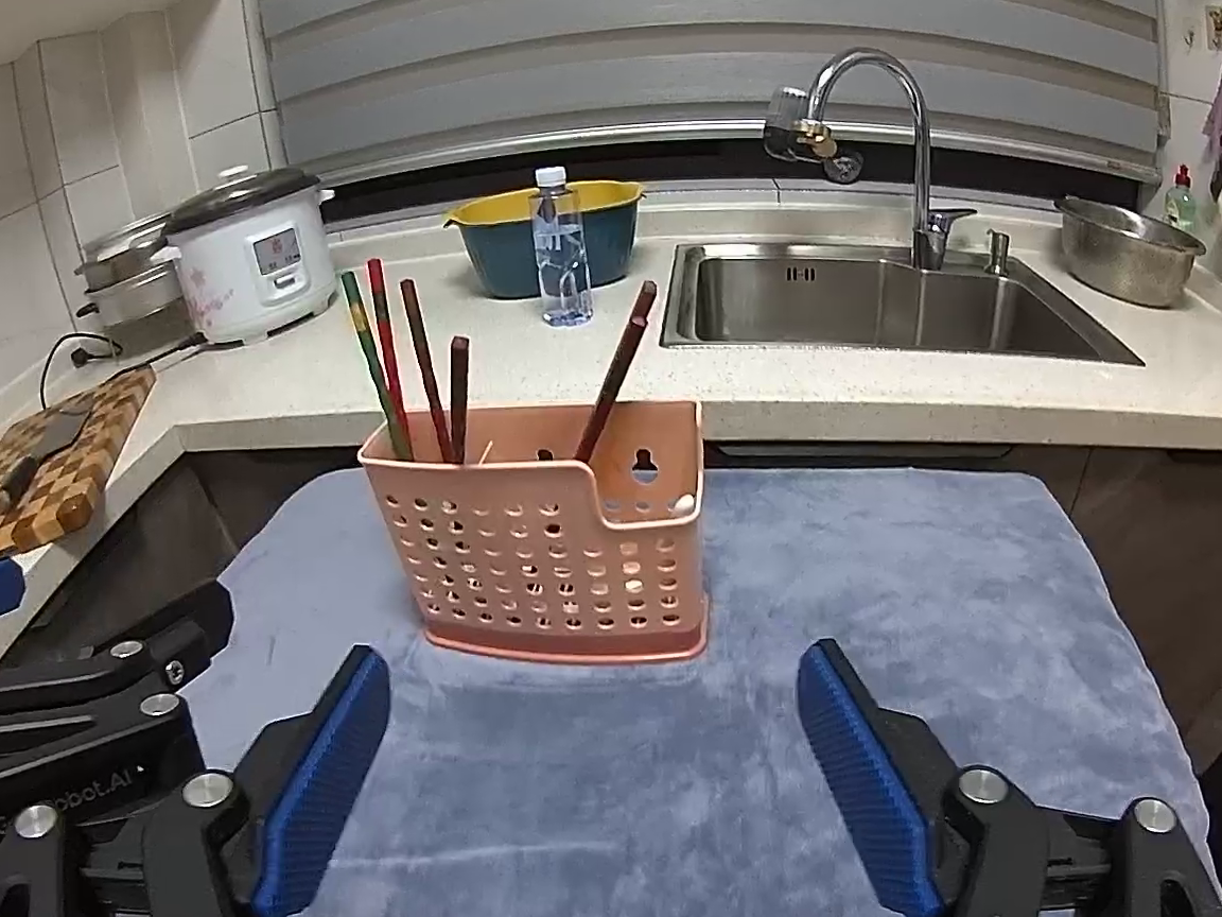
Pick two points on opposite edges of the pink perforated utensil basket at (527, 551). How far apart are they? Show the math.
Actual size ~ 15.4 cm
Opposite edges: (528, 407), (538, 660)
Apparent size = sqrt((538 - 528)**2 + (660 - 407)**2) = 253 px
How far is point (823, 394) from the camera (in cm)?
54.0
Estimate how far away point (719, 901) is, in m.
0.25
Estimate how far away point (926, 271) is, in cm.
86.6
